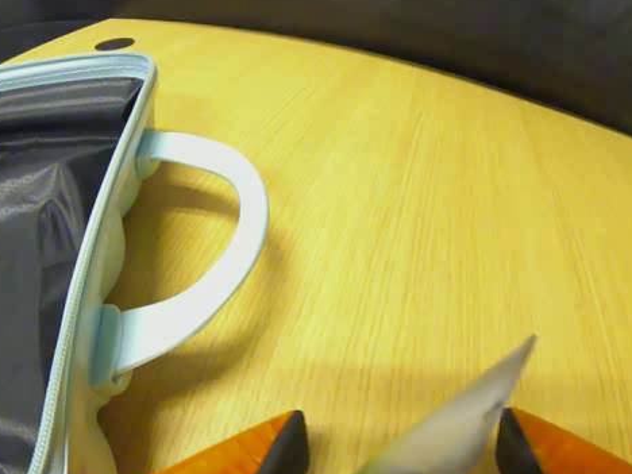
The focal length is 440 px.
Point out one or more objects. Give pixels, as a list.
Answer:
- soft small tube (446,435)

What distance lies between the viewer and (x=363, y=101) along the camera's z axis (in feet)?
1.369

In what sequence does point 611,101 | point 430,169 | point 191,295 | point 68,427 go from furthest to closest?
point 611,101, point 430,169, point 191,295, point 68,427

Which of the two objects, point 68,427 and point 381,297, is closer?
point 68,427

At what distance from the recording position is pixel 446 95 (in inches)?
18.31

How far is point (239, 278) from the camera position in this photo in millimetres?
167

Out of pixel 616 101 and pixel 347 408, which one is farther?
pixel 616 101

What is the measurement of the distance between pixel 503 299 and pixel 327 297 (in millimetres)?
105

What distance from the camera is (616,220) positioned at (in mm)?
318

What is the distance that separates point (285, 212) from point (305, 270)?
5.4 centimetres

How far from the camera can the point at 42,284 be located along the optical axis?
17.9 cm

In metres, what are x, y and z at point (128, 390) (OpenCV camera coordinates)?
(-0.085, 0.073, 0.166)

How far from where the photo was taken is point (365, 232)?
10.51 inches

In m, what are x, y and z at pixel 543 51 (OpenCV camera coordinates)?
(0.274, -0.274, 0.446)

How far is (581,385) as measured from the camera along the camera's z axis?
0.192 m

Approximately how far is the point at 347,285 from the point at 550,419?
0.136 meters

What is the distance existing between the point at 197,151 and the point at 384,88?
0.302 metres

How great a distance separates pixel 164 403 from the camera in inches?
6.52
